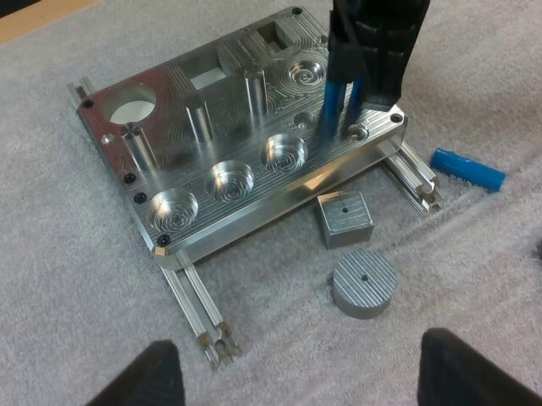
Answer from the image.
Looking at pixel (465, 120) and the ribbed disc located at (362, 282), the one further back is pixel (465, 120).
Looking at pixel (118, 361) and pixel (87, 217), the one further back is pixel (87, 217).
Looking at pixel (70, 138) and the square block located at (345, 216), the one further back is pixel (70, 138).
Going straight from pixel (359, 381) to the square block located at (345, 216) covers 132 mm.
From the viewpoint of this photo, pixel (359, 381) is 397 mm away.
